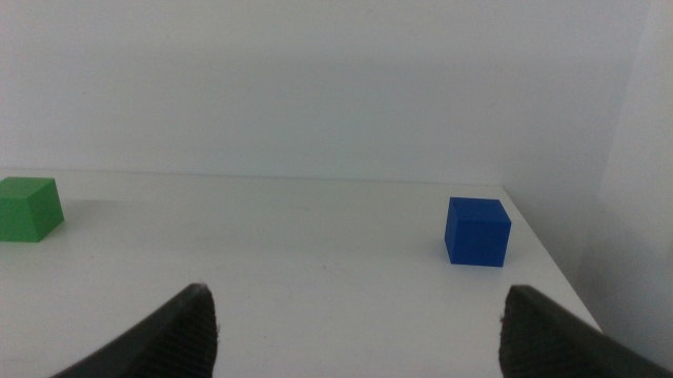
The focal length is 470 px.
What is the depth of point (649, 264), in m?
0.590
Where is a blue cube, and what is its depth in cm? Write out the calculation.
Pixel: (477, 219)
Endpoints: (475, 265), (479, 199)
Apparent size = sqrt((479 - 475)**2 + (265 - 199)**2) = 66 px
Real size ~ 7.1 cm
Distance = focal length * real size / apparent size = 470 * 7.1 / 66 = 50.6 cm
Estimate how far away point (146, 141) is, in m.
0.674
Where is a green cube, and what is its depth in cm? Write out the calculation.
Pixel: (32, 213)
Endpoints: (32, 177), (32, 240)
Apparent size = 240 - 177 = 63 px
Real size ~ 6.9 cm
Distance = focal length * real size / apparent size = 470 * 6.9 / 63 = 51.5 cm
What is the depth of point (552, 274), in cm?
47.4
